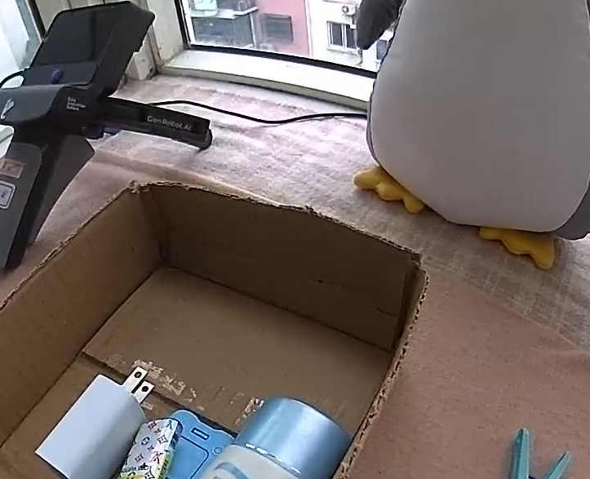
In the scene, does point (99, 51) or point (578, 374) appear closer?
point (578, 374)

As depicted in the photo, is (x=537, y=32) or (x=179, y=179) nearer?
(x=537, y=32)

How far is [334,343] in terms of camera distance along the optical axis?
0.26m

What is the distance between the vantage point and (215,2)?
0.53 m

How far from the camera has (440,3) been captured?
27.8cm

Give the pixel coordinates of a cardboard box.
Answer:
[370, 394]

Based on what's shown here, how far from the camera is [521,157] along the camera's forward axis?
0.29 meters

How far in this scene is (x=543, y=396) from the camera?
0.24 m

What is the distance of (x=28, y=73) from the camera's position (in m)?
0.34

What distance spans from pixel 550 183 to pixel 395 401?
0.17 meters

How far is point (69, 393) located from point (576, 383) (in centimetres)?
27.8

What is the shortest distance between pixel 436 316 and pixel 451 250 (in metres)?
0.06

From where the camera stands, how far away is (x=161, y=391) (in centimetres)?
23.2

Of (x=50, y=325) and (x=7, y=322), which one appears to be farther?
(x=50, y=325)

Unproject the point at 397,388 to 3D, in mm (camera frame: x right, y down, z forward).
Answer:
(52, 71, 241)

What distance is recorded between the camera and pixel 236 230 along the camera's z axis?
264mm

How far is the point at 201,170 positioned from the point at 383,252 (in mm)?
217

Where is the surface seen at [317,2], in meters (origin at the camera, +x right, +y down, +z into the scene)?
(0.033, -0.241, 0.468)
